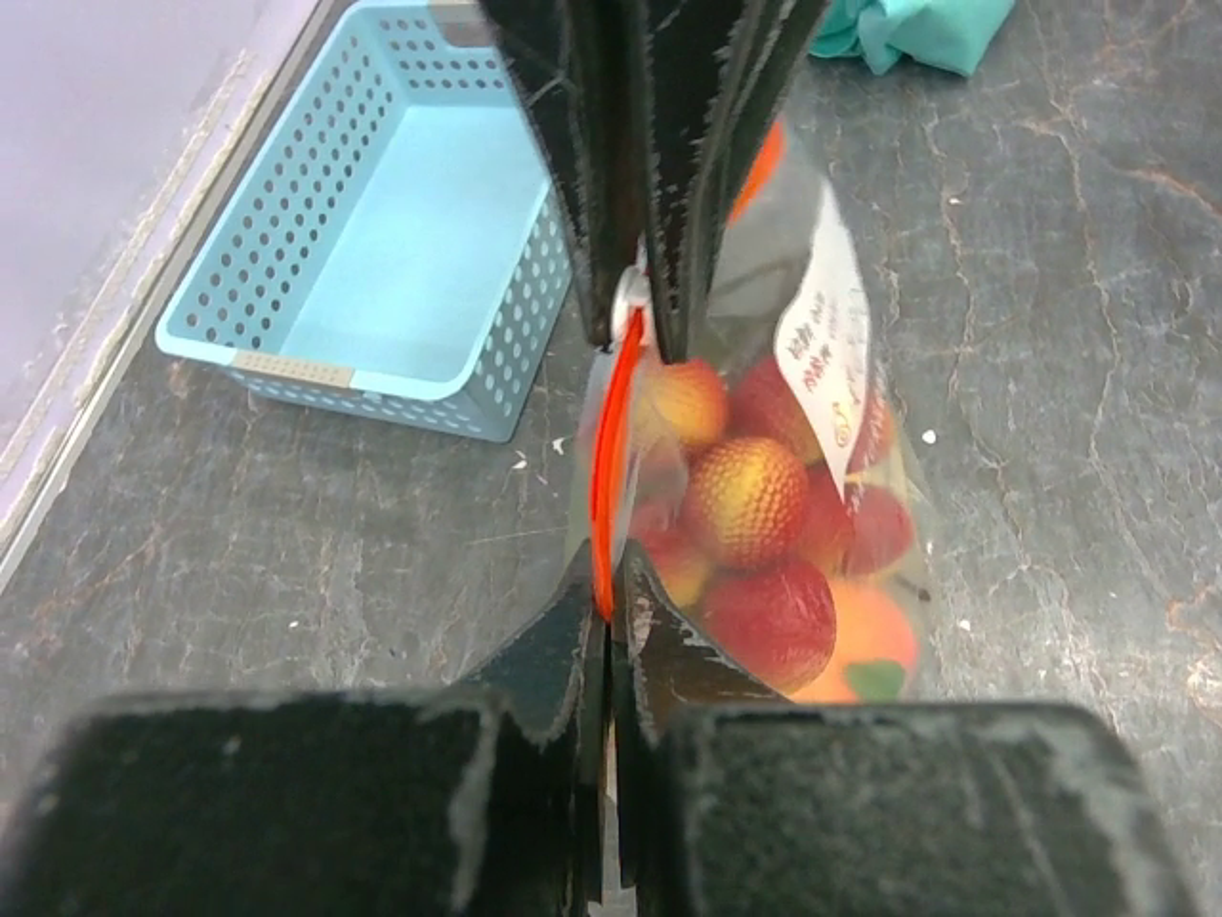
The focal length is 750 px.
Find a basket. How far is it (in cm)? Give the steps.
Location: (379, 272)
Edge pixels: (255, 160), (565, 296)
Apparent span = √((565 - 255)² + (296 - 160)²) = 339 px
Real span ≈ 22.0 cm
Distance from the camera = focal length · real span / apparent span = 750 · 22.0 / 339 = 48.7 cm
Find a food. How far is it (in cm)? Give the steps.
Location: (745, 505)
Edge pixels: (728, 566), (764, 440)
Apparent span = √((764 - 728)² + (566 - 440)²) = 131 px
Real span ≈ 3.8 cm
Distance from the camera = focal length · real span / apparent span = 750 · 3.8 / 131 = 21.8 cm
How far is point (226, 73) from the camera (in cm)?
64.6
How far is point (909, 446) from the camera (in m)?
0.388
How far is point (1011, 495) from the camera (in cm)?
36.7
